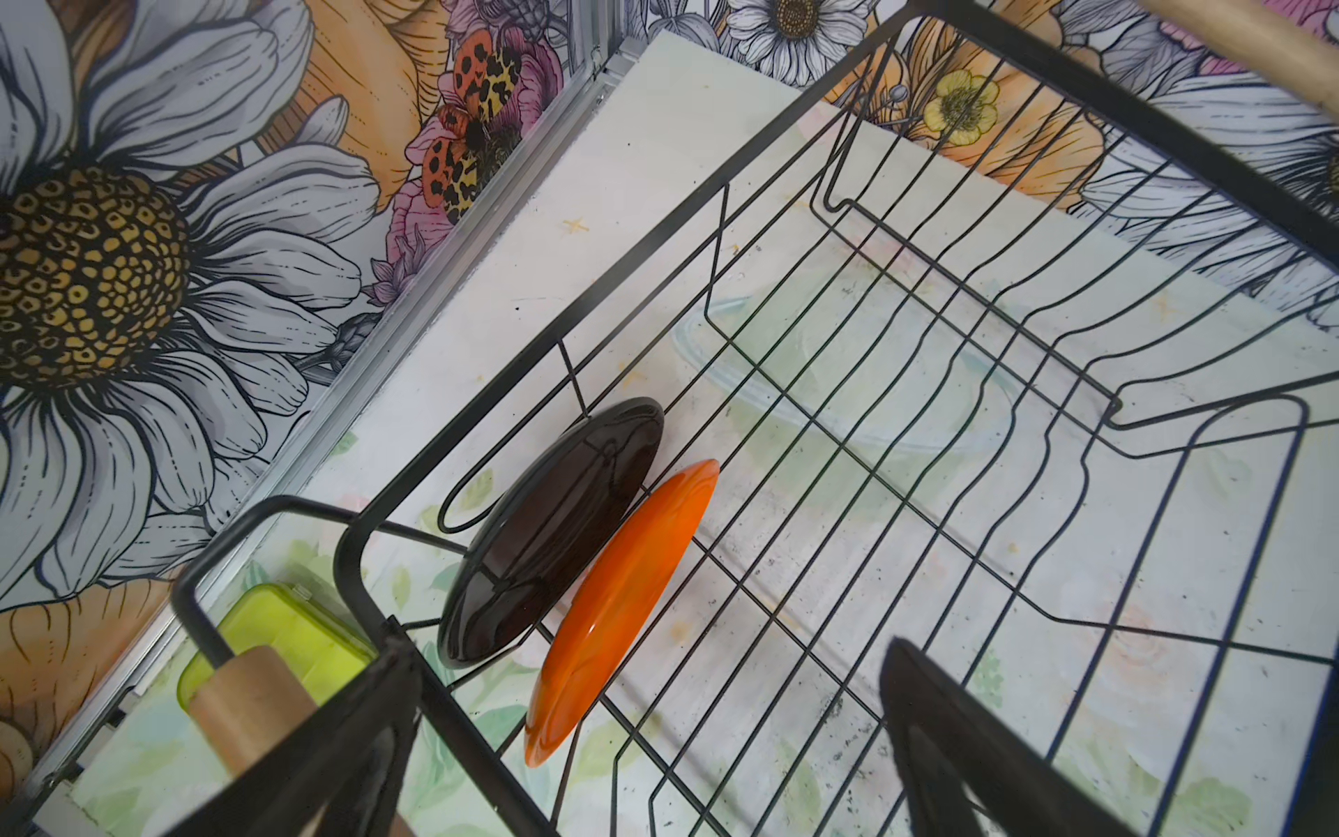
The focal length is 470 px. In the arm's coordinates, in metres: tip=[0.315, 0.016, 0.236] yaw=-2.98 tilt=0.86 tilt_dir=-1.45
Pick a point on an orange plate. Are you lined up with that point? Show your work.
Orange plate: pixel (621, 591)
Where the gripper would land, going straight down: (628, 632)
Gap right in the picture ~ -0.006 m
Gap up in the picture ~ 0.018 m
Picture right, in the arm's axes = (cos(yaw), sin(yaw)) = (cos(-2.98), sin(-2.98)) = (-0.987, -0.161)
Picture up, in the arm's axes = (-sin(yaw), cos(yaw)) = (0.161, -0.987)
Move = gap right * picture right + gap up * picture up = -0.006 * (-0.987, -0.161) + 0.018 * (0.161, -0.987) = (0.009, -0.017) m
Goal = tip + move = (0.315, 0.016) + (0.009, -0.017) = (0.324, -0.001) m
Distance to move = sqrt(0.009**2 + (-0.017)**2) = 0.019 m
Lined up (within 0.02 m)? 0.019 < 0.02, so yes
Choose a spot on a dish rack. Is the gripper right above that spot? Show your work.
Dish rack: pixel (992, 411)
Where the gripper would land, going straight down: (628, 632)
Gap right in the picture ~ 0.271 m
Gap up in the picture ~ 0.140 m
Picture right, in the arm's axes = (cos(yaw), sin(yaw)) = (cos(-2.98), sin(-2.98)) = (-0.987, -0.161)
Picture up, in the arm's axes = (-sin(yaw), cos(yaw)) = (0.161, -0.987)
Move = gap right * picture right + gap up * picture up = 0.271 * (-0.987, -0.161) + 0.140 * (0.161, -0.987) = (-0.245, -0.182) m
Goal = tip + move = (0.315, 0.016) + (-0.245, -0.182) = (0.070, -0.166) m
Distance to move = sqrt((-0.245)**2 + (-0.182)**2) = 0.305 m
Lined up (within 0.02 m)? 0.305 >= 0.02, so no
